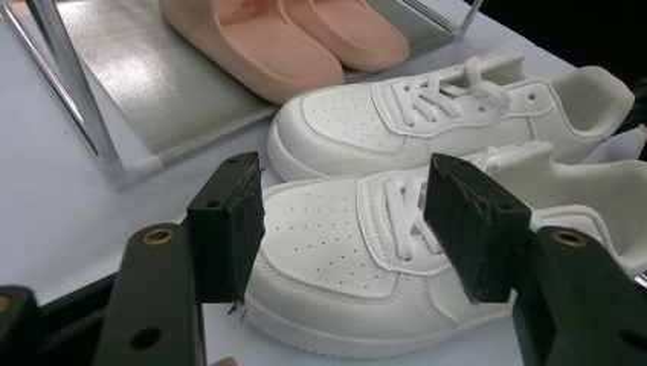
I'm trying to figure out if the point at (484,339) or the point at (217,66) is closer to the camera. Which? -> The point at (484,339).
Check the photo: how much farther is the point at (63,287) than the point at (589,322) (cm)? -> Approximately 13.7 cm.
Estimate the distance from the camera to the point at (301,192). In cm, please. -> Approximately 19.2 cm.
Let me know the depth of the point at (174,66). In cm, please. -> Approximately 31.3 cm.
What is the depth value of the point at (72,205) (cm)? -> Approximately 21.6 cm.
